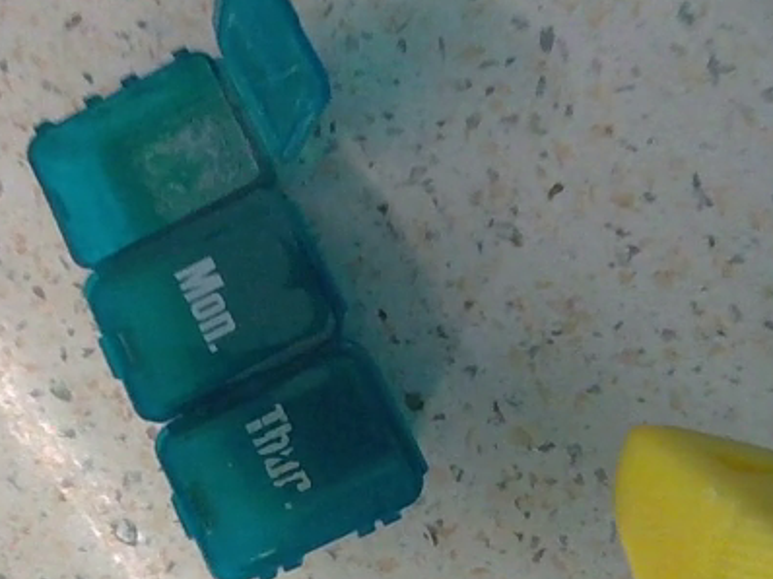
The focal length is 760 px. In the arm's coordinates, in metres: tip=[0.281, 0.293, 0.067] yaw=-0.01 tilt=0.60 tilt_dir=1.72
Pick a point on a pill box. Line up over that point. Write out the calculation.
Pill box: at (216, 352)
Going straight down, the gripper lands at: (309, 422)
Error right in the picture ≈ -0.016 m
Error up in the picture ≈ 0.012 m
Picture right, in the arm's axes = (cos(yaw), sin(yaw)) = (cos(-0.01), sin(-0.01)) = (1.000, -0.010)
Picture up, in the arm's axes = (-sin(yaw), cos(yaw)) = (0.010, 1.000)
Move = error right · picture right + error up · picture up = -0.016 · (1.000, -0.010) + 0.012 · (0.010, 1.000) = (-0.016, 0.012) m
New position = tip + move = (0.281, 0.293) + (-0.016, 0.012) = (0.265, 0.305) m
Distance to move = √((-0.016)² + 0.012²) = 0.02000 m
Already lined up (within 0.02 m)? 0.02000 ≥ 0.02, so no
